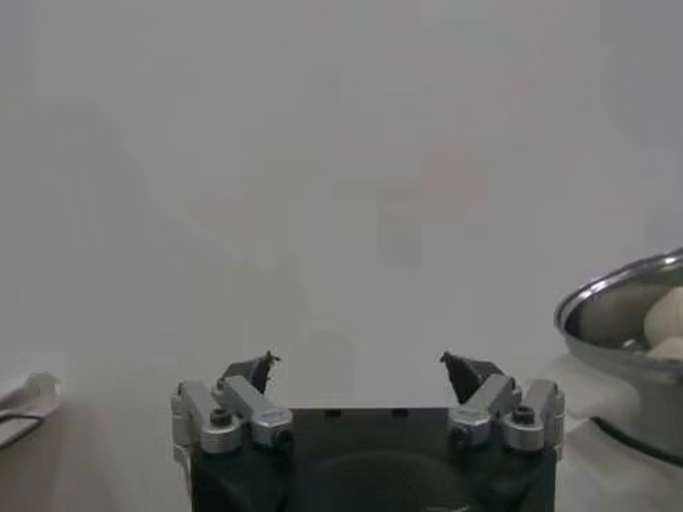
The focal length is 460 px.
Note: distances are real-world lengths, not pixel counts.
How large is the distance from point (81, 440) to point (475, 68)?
2.637ft

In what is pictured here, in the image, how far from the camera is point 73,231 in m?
0.66

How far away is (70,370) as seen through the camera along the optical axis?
0.69 m

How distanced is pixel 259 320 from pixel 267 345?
0.130ft

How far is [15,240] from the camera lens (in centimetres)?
66.0

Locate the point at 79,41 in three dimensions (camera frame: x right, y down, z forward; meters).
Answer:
(-0.364, -0.298, 0.626)

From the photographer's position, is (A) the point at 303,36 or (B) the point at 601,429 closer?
(B) the point at 601,429

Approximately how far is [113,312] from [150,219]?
152mm

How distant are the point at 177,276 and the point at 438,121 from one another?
0.43 m

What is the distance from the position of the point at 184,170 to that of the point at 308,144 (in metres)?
0.18

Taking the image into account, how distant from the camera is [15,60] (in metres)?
0.63

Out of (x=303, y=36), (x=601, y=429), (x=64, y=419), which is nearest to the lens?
(x=601, y=429)

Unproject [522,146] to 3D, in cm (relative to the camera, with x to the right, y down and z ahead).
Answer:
(24.7, -14.9, 62.8)

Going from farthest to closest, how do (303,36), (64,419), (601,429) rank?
(64,419) > (303,36) > (601,429)

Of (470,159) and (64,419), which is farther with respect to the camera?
(64,419)

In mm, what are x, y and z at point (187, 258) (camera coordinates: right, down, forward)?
(-223, 3, 657)

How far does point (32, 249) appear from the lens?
0.66 m

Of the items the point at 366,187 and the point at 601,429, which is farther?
the point at 366,187

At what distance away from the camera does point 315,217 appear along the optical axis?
645 mm

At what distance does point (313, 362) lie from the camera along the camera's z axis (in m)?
0.67

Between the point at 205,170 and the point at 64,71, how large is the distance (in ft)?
0.79

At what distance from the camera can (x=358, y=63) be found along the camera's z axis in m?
0.62

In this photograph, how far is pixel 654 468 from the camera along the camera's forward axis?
0.31 meters
